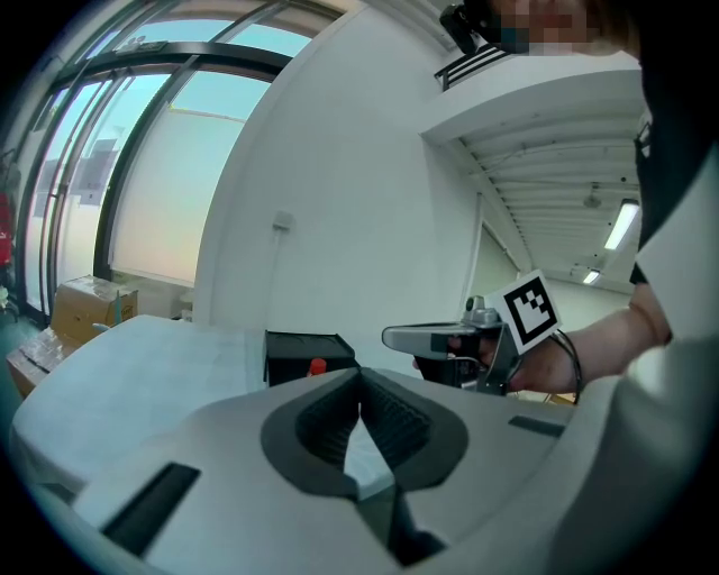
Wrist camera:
camera proximity the box at (300,353) vs the surface at (317,158): The box at (300,353)
the surface at (227,364) range from camera: 14.0 in
nearer to lens (the surface at (398,189) / the surface at (375,352)): The surface at (375,352)
camera range to the surface at (307,336): 20.6 in
the surface at (391,235) camera distance: 43.9 in
the surface at (375,285) camera range: 44.0 in
